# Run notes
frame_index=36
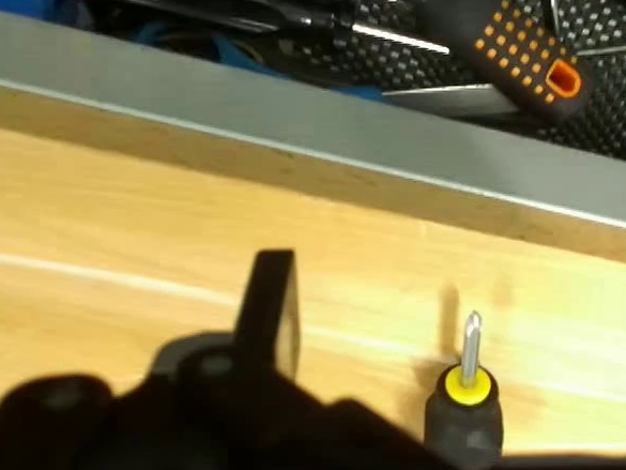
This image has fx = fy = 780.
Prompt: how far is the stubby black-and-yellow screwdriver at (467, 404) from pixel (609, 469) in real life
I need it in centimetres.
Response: 15.9cm.

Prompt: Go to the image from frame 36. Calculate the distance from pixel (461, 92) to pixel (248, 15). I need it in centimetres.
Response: 8.9cm.

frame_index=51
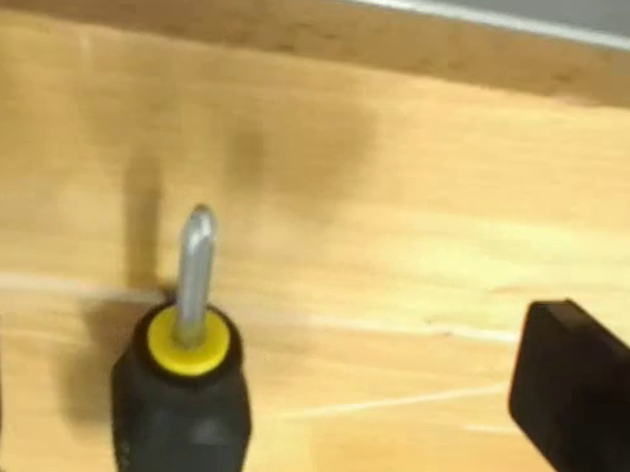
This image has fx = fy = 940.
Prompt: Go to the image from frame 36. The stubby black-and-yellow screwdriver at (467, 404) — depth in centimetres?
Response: 24.4cm.

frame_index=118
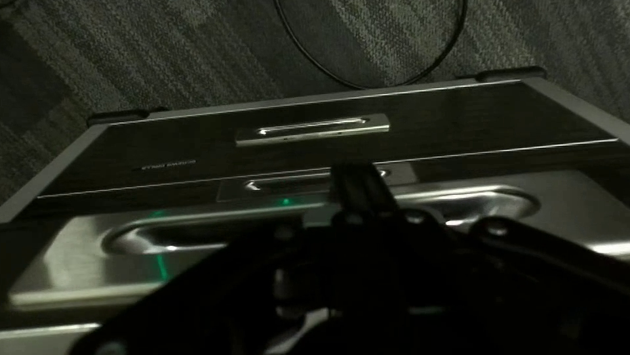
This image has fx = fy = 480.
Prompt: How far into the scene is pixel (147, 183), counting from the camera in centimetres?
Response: 55.8cm.

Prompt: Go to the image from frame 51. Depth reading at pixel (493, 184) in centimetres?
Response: 19.2cm.

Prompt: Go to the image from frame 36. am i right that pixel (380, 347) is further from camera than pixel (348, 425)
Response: Yes.

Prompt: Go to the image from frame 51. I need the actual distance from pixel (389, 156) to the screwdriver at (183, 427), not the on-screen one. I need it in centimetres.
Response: 6.7cm.

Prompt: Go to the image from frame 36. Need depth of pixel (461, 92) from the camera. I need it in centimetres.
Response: 31.9cm.

